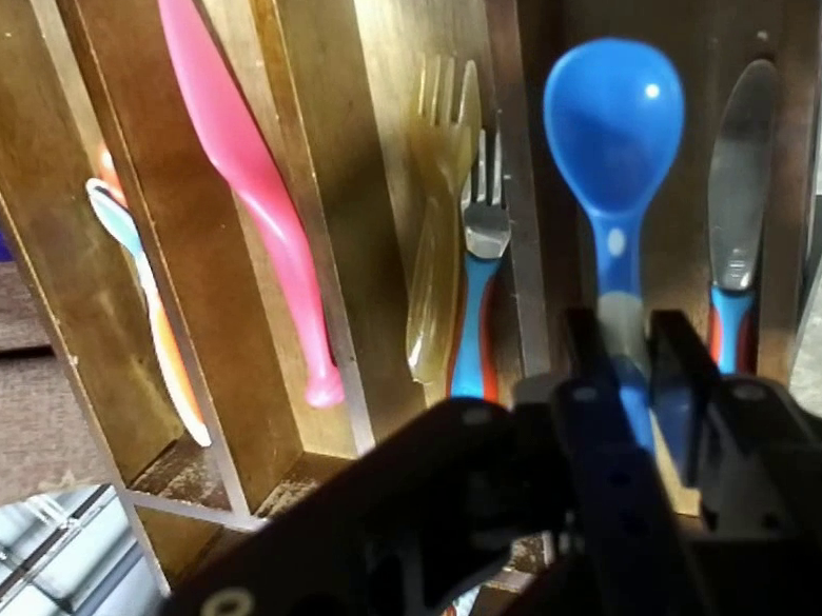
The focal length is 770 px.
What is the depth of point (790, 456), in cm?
10.2
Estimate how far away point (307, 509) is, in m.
0.098
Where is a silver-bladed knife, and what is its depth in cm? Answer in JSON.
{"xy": [743, 181], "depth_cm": 21.5}
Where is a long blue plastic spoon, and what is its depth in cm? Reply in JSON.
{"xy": [618, 207], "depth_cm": 15.8}
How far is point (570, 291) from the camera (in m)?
0.241
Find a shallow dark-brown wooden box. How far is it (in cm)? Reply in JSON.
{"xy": [325, 61], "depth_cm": 23.9}
